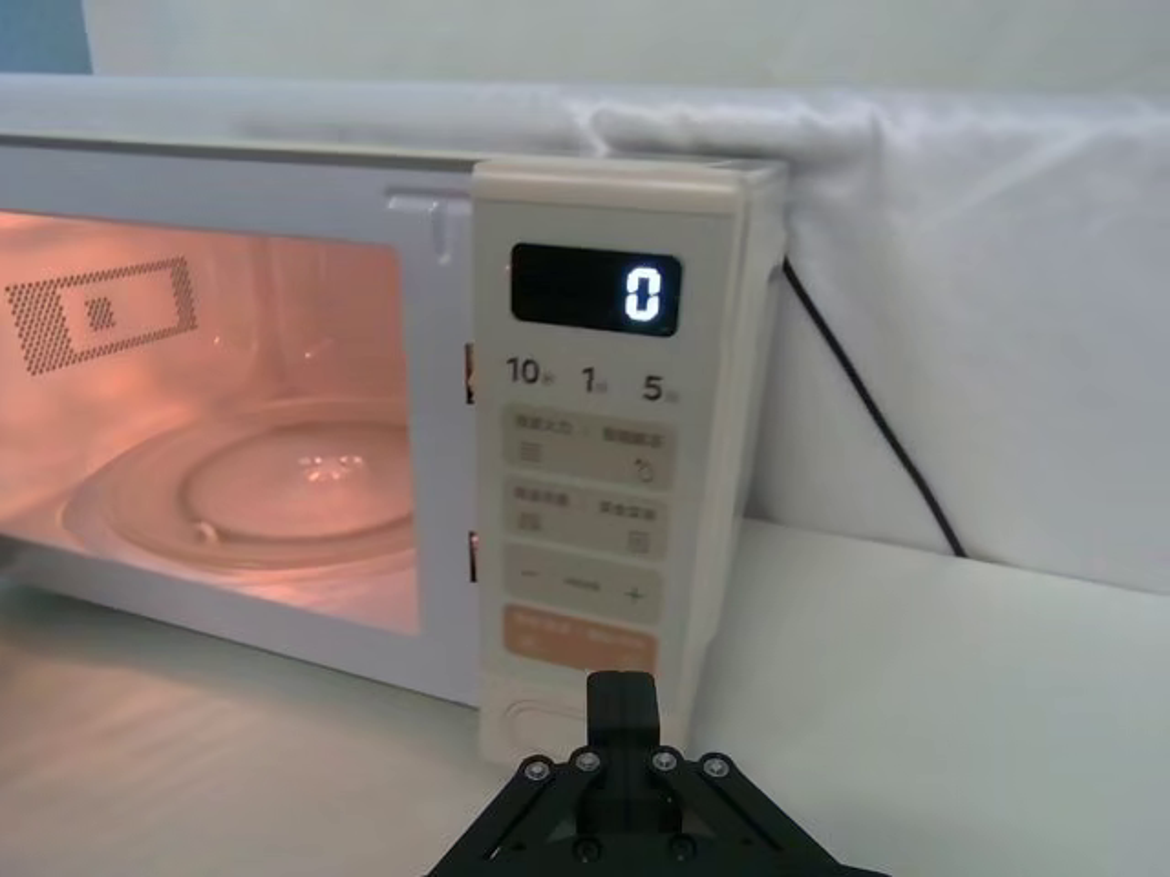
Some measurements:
true width of the display at (607, 291): 0.9 inches
the display at (607, 291) depth estimate: 8.4 inches
